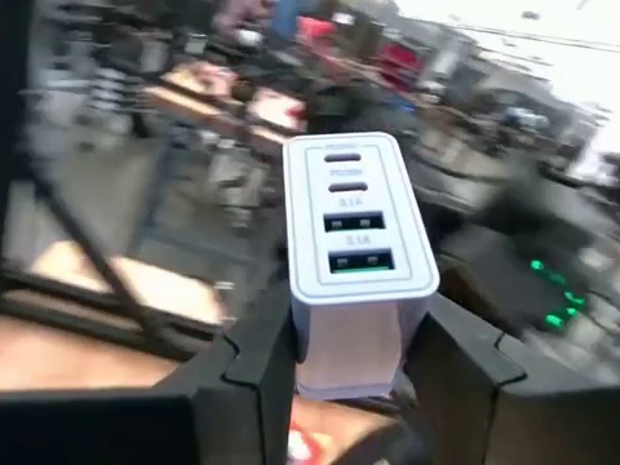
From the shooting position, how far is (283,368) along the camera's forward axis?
0.08m

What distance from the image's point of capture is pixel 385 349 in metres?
0.09

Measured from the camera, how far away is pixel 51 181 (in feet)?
1.51

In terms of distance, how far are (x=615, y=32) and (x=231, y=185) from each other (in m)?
4.08

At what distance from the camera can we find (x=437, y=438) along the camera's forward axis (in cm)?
8.3

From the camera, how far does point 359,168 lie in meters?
0.10

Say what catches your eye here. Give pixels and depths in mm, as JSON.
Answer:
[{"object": "white charger block", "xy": [355, 260], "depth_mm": 84}]

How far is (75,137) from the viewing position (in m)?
2.77

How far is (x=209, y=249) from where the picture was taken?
6.713ft

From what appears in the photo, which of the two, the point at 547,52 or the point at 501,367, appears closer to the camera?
the point at 501,367

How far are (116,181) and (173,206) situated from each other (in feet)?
1.70

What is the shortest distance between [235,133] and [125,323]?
120.9 centimetres

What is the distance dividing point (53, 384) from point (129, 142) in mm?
2840

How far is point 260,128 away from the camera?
5.679 ft

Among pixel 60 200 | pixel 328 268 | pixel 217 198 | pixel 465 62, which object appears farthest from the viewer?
pixel 465 62

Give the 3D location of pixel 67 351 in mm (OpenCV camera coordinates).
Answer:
(-303, 150, 526)

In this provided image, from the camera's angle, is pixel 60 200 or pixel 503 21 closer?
pixel 60 200

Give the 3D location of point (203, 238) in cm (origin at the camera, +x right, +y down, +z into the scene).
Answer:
(-53.0, 2.8, 209.9)
